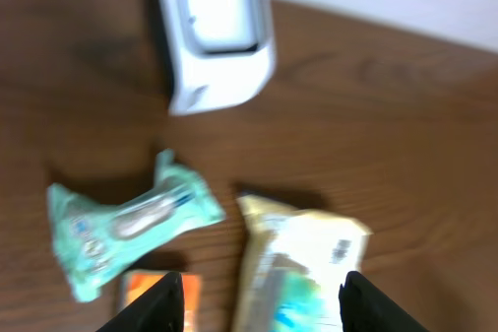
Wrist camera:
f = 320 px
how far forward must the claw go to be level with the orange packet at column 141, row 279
0.097 m ahead.
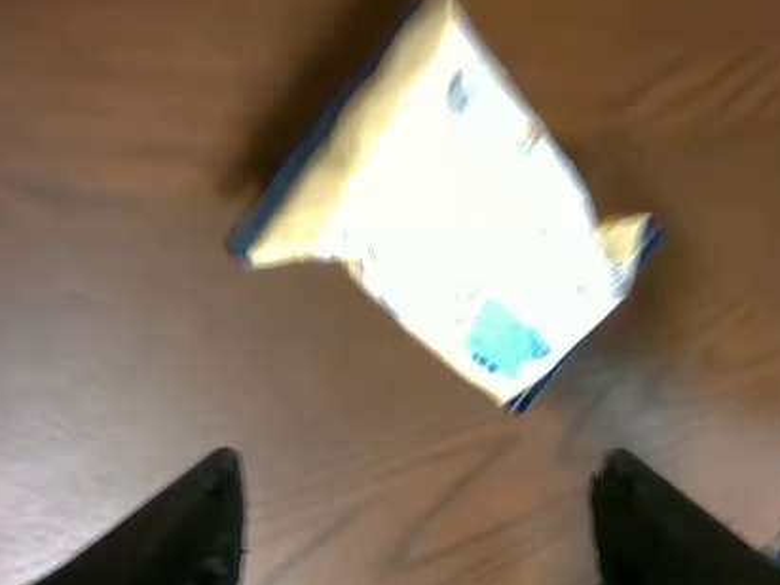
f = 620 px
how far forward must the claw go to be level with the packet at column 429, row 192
0.165 m ahead.
